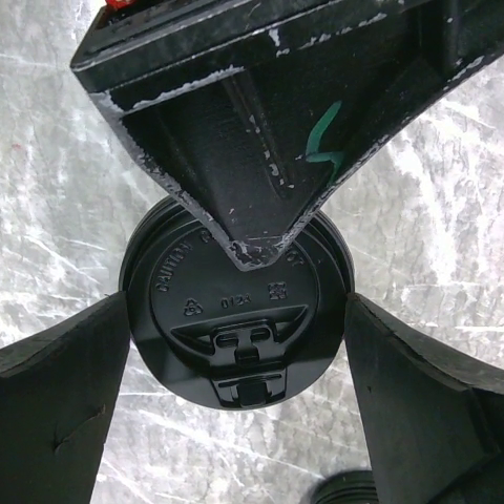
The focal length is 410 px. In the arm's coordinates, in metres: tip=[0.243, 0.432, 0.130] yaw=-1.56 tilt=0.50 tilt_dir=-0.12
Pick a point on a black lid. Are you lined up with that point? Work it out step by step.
Black lid: at (233, 338)
Spot straight below the gripper: (236, 300)
Error right in the image ≈ -0.001 m
Error up in the image ≈ -0.013 m
Image right, in the arm's axes = (cos(yaw), sin(yaw)) = (cos(-1.56), sin(-1.56)) = (0.011, -1.000)
Image up, in the arm's axes = (-sin(yaw), cos(yaw)) = (1.000, 0.011)
Move = error right × image right + error up × image up = -0.001 × (0.011, -1.000) + (-0.013) × (1.000, 0.011) = (-0.013, 0.001) m
Goal = tip + move = (0.243, 0.432) + (-0.013, 0.001) = (0.230, 0.433) m
Distance to move = √((-0.013)² + 0.001²) = 0.013 m
Lined up (within 0.02 m)? 0.013 < 0.02, so yes
